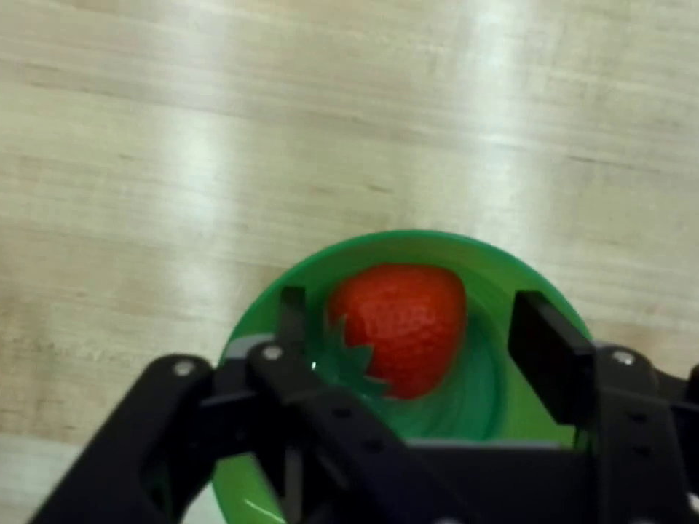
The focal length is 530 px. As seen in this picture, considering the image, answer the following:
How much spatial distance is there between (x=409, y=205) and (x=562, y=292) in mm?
67

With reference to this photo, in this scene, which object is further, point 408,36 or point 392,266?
point 408,36

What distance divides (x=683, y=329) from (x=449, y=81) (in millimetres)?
130

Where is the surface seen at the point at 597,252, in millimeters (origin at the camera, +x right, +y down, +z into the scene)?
(94, -4, 209)

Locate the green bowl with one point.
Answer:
[528, 282]

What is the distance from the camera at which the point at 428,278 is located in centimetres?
17.5

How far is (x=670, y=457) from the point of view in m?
0.087

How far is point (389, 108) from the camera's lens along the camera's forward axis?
0.201 metres

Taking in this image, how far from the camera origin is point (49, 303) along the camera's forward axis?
196mm

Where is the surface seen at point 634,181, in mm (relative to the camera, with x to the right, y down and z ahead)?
(107, -30, 208)

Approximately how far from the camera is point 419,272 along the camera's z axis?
0.175 m

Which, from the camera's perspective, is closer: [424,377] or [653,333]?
[424,377]

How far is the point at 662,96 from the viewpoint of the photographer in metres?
0.207

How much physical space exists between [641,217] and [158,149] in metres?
0.183

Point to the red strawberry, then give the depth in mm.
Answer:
(404, 328), 169 mm

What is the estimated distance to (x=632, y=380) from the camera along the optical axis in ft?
0.380

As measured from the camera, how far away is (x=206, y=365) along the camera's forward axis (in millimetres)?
112

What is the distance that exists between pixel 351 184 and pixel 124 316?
3.91 inches
